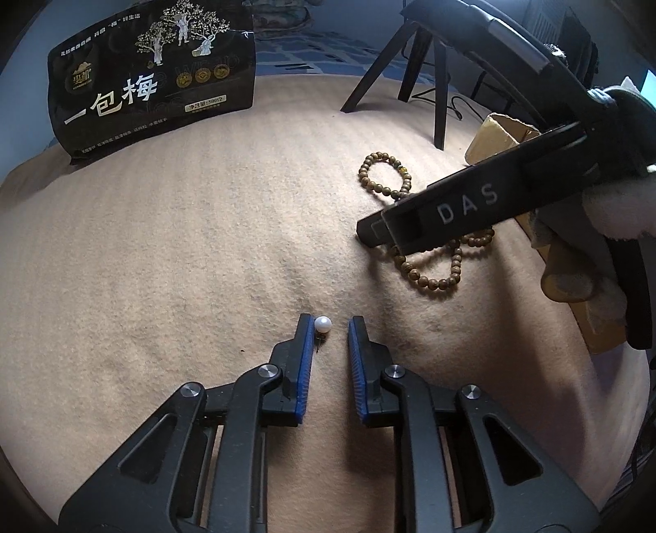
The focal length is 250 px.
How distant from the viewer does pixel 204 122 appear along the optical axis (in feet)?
0.70

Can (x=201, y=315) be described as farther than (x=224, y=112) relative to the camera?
No

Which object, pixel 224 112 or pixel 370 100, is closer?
pixel 224 112

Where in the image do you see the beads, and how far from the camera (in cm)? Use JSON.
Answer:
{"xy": [386, 172], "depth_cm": 19.6}

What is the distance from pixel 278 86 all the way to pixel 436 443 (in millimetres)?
377

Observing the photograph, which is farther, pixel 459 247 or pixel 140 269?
pixel 459 247

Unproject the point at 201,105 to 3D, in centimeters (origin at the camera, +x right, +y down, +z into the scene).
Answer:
(-13.3, -16.1, 20.4)

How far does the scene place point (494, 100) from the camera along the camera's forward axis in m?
1.39

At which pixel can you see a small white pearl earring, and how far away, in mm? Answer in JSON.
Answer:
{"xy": [323, 325], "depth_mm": 116}

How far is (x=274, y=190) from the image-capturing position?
6.57 inches

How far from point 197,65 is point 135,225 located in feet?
0.57

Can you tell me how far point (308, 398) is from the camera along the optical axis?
100mm

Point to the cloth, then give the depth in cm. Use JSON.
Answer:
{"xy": [164, 246], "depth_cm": 13.0}

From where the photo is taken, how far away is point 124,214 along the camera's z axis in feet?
0.45

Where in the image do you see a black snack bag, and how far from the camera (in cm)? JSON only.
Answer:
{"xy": [152, 78], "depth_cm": 15.1}

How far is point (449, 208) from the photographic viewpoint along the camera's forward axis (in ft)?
0.25

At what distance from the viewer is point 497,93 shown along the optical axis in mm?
1200

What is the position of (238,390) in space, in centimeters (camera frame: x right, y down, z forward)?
(-2.7, 3.9, 6.4)

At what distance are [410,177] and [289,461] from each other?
0.21 meters

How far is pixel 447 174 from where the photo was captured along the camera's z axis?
0.21 m

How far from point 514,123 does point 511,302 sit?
0.745ft
